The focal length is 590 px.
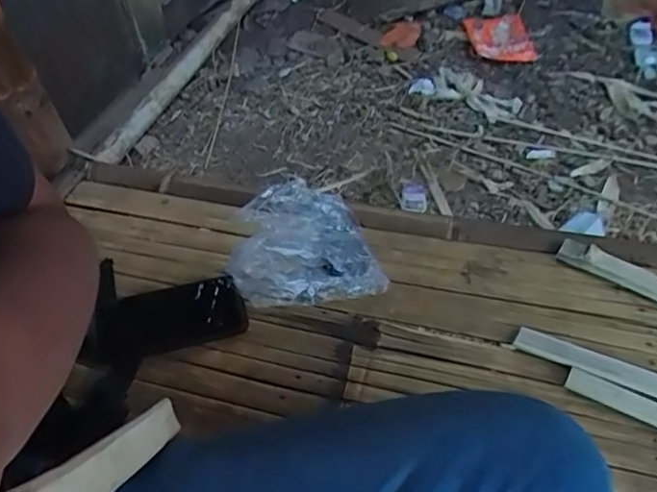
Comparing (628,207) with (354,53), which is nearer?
(628,207)

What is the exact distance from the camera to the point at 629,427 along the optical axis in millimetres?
547

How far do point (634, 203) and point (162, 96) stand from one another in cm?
151.7

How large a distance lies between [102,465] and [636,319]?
54.0 cm

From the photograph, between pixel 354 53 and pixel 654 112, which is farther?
pixel 354 53

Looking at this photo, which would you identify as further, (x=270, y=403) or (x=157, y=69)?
(x=157, y=69)

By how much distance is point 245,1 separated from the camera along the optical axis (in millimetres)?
2463

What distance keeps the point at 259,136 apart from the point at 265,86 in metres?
0.269

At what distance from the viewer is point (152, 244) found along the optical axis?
0.717m

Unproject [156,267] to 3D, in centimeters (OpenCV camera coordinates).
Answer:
(-20.4, 2.6, 69.7)

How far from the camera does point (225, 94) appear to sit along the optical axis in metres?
2.135

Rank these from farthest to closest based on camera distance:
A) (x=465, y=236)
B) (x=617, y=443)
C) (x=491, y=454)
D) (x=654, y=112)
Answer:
(x=654, y=112), (x=465, y=236), (x=617, y=443), (x=491, y=454)

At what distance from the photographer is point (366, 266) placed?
641mm

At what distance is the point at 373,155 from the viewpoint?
1867 mm

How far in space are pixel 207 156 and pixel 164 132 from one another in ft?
0.729

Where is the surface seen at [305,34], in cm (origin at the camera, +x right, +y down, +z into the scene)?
(-9.7, -87.8, 245.9)

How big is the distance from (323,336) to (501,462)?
276 mm

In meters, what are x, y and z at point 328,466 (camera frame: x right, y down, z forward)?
(0.000, 0.140, 0.379)

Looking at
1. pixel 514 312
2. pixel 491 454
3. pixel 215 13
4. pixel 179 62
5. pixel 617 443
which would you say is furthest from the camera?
pixel 215 13

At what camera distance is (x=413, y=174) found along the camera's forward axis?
5.950 ft

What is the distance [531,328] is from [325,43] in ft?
6.350

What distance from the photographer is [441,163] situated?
1.914 metres

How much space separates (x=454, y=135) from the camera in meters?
1.876
